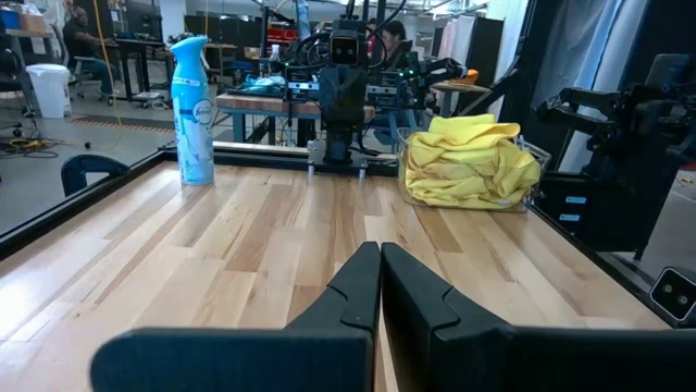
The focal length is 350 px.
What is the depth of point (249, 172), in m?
0.713
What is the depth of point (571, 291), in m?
0.420
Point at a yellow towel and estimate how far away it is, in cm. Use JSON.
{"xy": [470, 170], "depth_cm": 59.8}
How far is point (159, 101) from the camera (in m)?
4.522
